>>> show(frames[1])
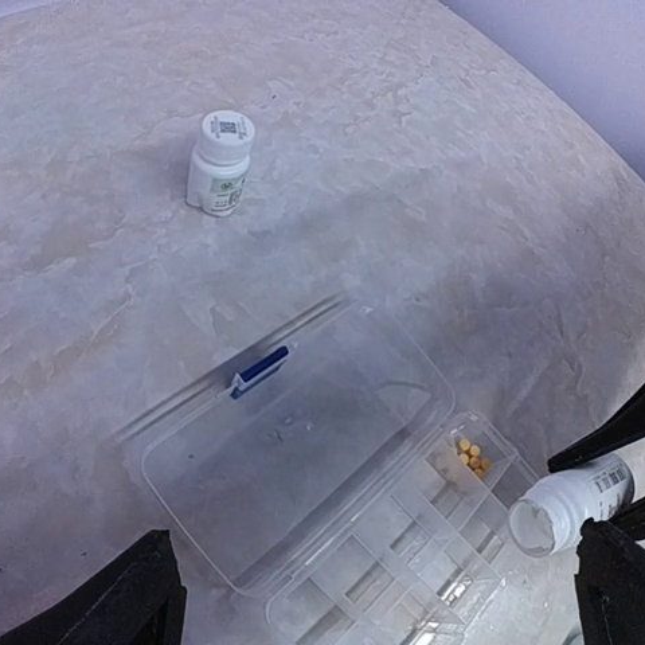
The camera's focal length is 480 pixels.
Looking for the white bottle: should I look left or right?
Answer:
Left
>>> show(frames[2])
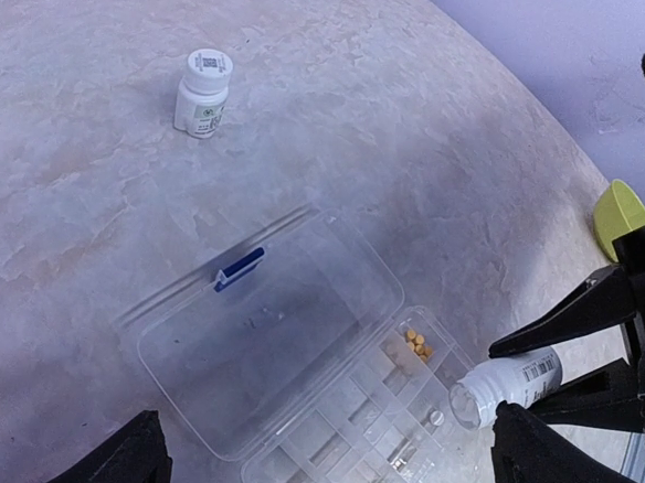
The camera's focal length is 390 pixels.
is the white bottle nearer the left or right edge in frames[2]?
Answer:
Left
